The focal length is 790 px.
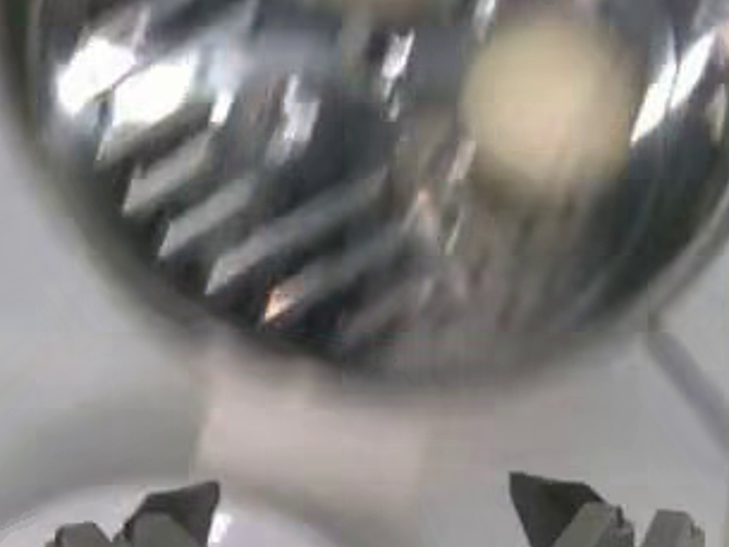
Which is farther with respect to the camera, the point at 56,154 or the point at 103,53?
the point at 103,53

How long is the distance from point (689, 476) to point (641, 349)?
8.6 centimetres

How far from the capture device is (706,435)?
0.504 meters

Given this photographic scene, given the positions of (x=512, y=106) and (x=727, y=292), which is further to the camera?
(x=727, y=292)

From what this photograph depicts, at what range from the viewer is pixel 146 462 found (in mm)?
448

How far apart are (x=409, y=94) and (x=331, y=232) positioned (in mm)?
73

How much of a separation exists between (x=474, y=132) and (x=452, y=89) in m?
0.024

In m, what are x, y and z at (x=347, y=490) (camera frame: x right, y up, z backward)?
(-0.010, -0.130, -0.463)

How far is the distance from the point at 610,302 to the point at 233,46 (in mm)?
191

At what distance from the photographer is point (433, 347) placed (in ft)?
1.114

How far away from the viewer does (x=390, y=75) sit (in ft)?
1.167

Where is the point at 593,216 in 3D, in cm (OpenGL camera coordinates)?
(9.4, 2.3, -32.8)

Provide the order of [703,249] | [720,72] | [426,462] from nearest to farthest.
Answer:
[703,249], [720,72], [426,462]

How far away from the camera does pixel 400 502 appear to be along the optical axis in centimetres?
46.7

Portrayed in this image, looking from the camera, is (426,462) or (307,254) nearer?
(307,254)

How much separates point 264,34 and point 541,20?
0.396 ft

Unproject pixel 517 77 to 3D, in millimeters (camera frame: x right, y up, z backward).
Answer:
(63, 80, -332)

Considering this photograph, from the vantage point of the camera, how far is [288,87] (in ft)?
1.137

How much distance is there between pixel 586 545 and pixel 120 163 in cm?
24.2

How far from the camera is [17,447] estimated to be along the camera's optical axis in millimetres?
438

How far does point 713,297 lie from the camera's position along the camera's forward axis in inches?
20.50

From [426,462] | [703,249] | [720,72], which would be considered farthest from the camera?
[426,462]

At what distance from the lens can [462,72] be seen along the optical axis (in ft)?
1.180
